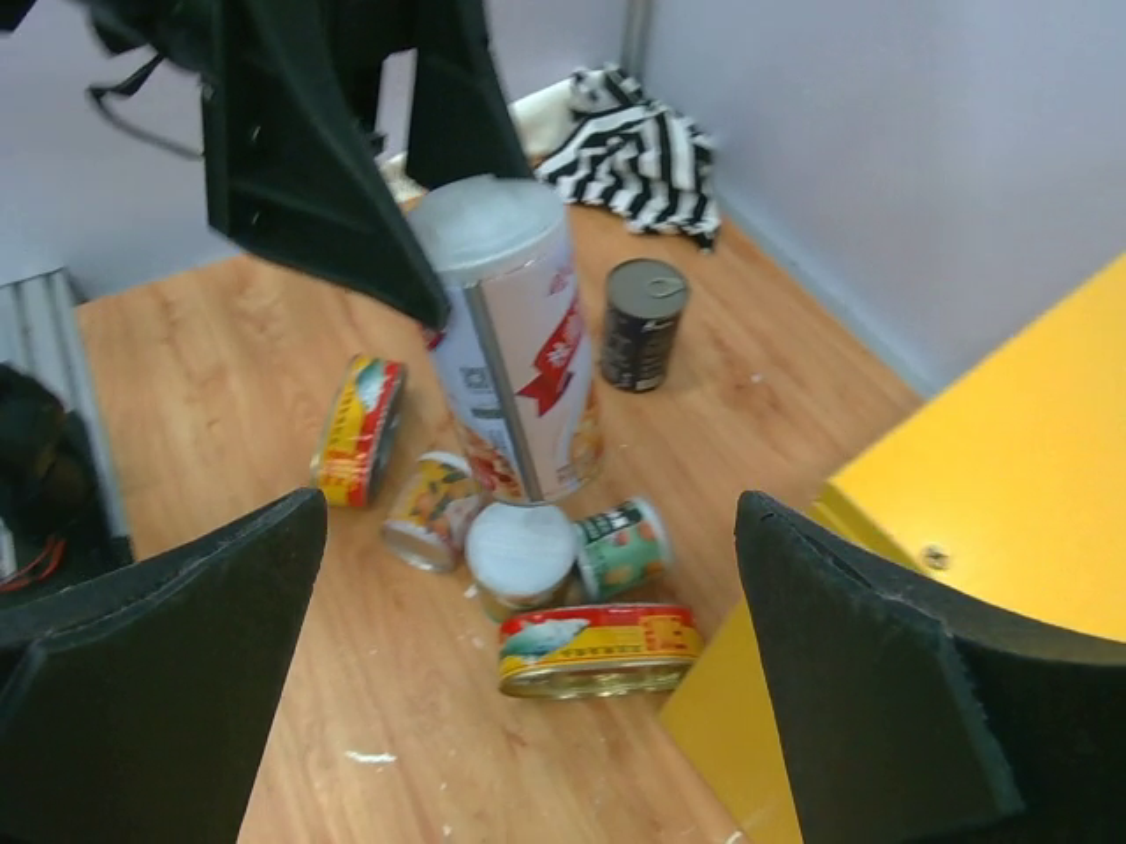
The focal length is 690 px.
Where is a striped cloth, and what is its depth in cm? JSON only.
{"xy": [634, 148], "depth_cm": 82.7}
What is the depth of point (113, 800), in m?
0.081
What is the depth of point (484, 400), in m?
0.261
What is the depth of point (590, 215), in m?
0.822
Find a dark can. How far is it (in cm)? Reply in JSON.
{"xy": [643, 324], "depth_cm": 59.0}
